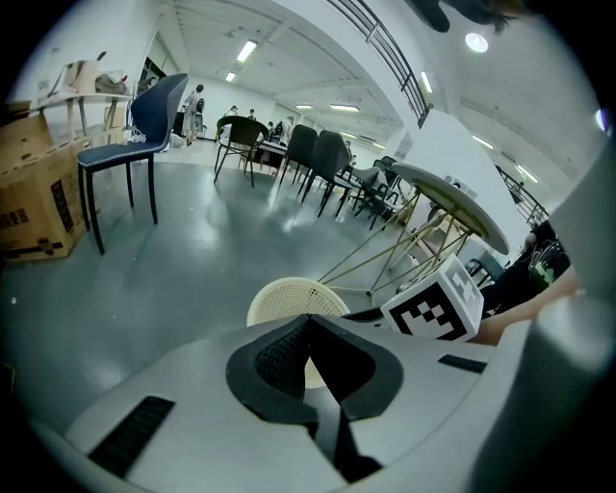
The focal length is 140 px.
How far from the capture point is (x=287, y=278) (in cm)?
41.0

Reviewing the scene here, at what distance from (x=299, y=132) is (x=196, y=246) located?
1.647m

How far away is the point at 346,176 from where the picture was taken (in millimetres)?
2163

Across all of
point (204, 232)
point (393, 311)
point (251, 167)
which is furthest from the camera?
point (251, 167)

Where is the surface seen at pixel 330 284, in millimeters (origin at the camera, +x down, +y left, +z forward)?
(259, -150, 875)

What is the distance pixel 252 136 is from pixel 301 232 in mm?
1079

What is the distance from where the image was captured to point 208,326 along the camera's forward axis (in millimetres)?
434

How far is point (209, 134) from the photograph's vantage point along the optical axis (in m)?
4.619

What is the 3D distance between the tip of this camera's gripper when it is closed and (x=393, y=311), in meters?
0.080

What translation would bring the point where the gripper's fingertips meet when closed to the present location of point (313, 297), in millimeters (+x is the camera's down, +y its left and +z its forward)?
(120, -14, 337)

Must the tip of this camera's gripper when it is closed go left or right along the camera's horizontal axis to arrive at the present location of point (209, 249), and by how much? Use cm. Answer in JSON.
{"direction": "left", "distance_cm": 53.0}

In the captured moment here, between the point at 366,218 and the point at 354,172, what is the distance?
870 mm

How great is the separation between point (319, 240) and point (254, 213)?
58.5 cm

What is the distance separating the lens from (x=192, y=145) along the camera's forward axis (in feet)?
10.790

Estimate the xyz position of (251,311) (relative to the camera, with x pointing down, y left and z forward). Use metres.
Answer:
(0.156, 0.124, 0.302)

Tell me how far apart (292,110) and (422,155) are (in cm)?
539.0

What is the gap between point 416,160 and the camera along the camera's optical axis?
3405 mm

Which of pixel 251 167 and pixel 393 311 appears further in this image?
pixel 251 167

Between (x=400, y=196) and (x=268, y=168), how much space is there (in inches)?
118.16

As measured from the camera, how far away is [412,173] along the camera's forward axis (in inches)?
14.14

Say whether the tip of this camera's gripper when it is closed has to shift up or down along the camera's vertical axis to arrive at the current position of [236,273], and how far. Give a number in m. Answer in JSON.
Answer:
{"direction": "down", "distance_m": 0.100}

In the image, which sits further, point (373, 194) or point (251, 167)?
point (373, 194)

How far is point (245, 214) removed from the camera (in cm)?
109.9

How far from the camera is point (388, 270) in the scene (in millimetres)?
1318

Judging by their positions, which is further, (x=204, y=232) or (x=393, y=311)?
(x=204, y=232)

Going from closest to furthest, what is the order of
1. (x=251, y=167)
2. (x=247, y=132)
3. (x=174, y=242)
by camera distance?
(x=174, y=242) → (x=247, y=132) → (x=251, y=167)

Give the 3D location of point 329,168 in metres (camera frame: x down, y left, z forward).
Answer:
(-0.716, -0.225, 1.318)
